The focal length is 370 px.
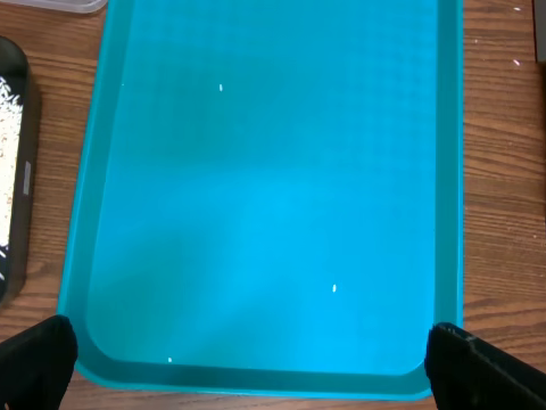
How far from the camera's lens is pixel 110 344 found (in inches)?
10.00

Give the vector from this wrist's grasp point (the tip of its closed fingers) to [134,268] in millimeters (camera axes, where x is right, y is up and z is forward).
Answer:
(-95, -12, 170)

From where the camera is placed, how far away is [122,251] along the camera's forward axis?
26.5cm

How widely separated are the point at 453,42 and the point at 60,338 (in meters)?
0.379

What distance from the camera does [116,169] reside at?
0.273 m

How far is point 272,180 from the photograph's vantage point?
297 mm

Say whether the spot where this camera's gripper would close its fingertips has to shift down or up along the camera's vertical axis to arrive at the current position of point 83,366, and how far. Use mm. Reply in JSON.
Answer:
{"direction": "down", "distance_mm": 74}

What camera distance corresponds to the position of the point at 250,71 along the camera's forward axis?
0.307 m

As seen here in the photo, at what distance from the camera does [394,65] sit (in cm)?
33.7

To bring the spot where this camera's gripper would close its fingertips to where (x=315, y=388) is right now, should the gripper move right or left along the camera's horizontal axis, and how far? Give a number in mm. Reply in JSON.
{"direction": "right", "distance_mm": 37}

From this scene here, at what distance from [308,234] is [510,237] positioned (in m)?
0.189

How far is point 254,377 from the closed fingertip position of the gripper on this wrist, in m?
0.195

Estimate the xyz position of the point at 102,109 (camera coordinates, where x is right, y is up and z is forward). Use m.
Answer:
(-0.129, 0.072, 0.273)

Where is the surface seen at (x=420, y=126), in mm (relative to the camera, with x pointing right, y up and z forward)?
(130, 69, 333)

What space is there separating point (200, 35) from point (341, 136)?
0.472 ft

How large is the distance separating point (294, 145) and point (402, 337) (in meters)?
0.178

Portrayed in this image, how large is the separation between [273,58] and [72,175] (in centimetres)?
18.7

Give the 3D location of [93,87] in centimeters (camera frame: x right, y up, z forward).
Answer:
(-14.0, 9.2, 28.1)

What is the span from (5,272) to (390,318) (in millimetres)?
290

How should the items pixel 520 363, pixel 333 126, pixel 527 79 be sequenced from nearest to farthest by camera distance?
pixel 520 363 → pixel 333 126 → pixel 527 79

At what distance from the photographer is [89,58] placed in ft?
0.932

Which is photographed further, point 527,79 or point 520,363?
point 527,79

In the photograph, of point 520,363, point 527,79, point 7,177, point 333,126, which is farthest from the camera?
point 527,79

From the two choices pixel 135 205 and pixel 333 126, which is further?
pixel 333 126

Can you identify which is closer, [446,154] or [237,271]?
[237,271]

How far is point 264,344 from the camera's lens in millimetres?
277

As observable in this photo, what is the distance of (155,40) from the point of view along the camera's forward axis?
0.294 meters
